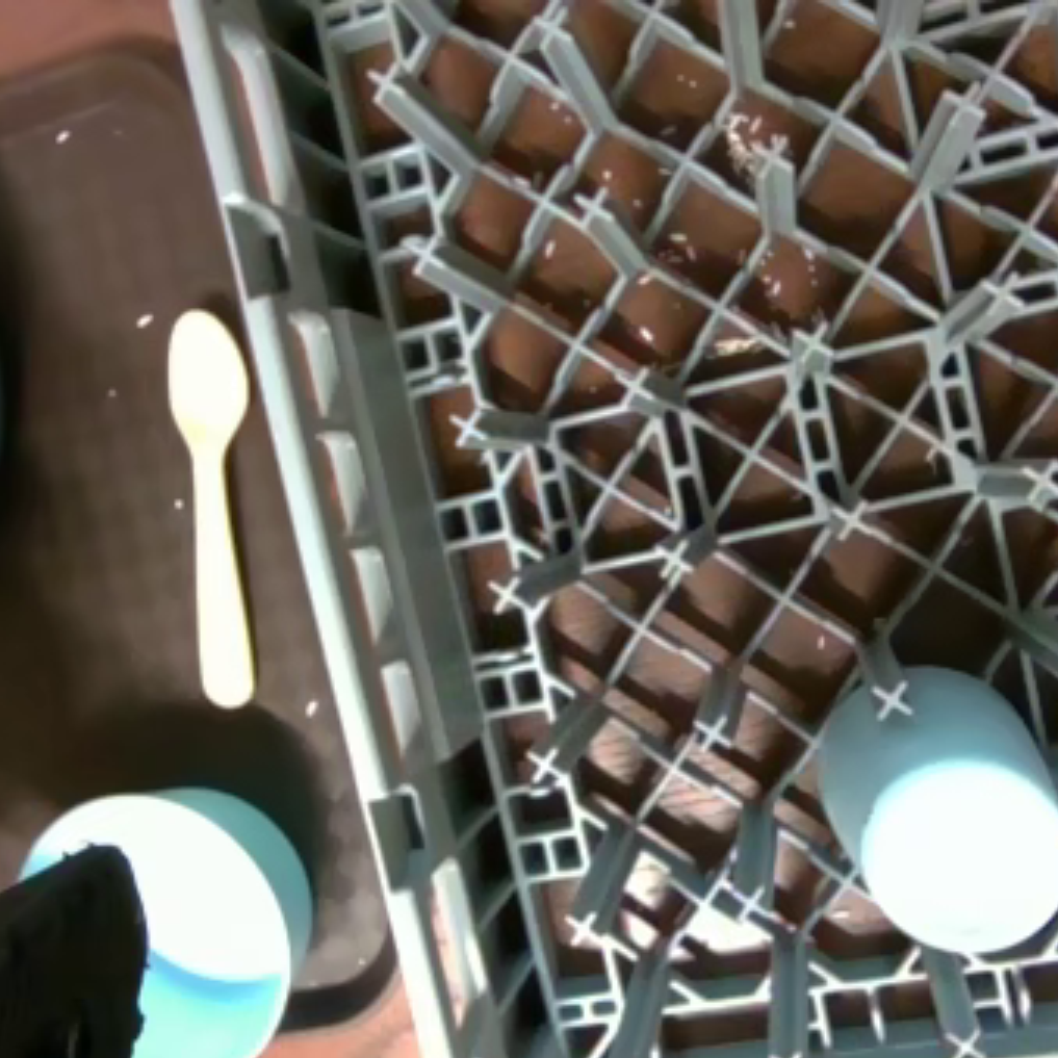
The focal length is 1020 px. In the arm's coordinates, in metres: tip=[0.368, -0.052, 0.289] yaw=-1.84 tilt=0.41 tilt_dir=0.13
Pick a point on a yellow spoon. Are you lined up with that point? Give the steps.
Yellow spoon: pixel (204, 363)
Spot straight below the gripper: (752, 608)
Gap right in the image ≈ -0.219 m
Gap up in the image ≈ 0.094 m
Image right, in the arm's axes = (cos(yaw), sin(yaw)) = (cos(-1.84), sin(-1.84)) = (-0.266, -0.964)
Image up, in the arm's axes = (-sin(yaw), cos(yaw)) = (0.964, -0.266)
Move = gap right × image right + gap up × image up = -0.219 × (-0.266, -0.964) + 0.094 × (0.964, -0.266) = (0.149, 0.186) m
New position = tip + move = (0.368, -0.052) + (0.149, 0.186) = (0.517, 0.134) m
Distance to move = √(0.149² + 0.186²) = 0.238 m
Lined up (within 0.02 m)? 0.238 ≥ 0.02, so no
